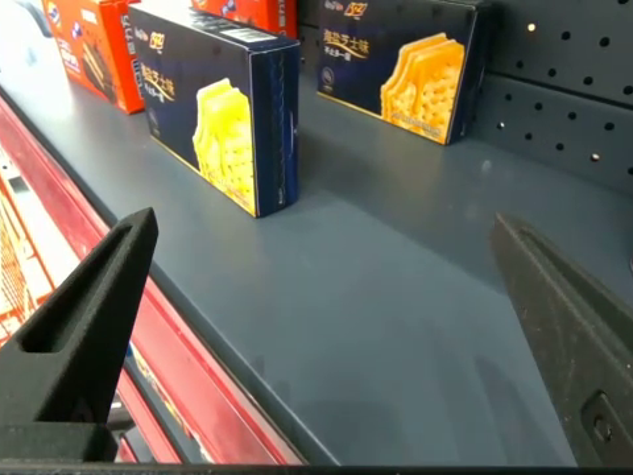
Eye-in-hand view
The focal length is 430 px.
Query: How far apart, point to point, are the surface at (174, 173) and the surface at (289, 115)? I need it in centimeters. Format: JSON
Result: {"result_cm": 15.8}
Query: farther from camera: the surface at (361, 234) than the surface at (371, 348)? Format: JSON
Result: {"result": true}
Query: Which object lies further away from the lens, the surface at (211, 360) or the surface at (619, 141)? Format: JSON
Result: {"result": "surface at (619, 141)"}
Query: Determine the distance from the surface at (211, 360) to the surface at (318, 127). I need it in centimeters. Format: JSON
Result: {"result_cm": 31.8}
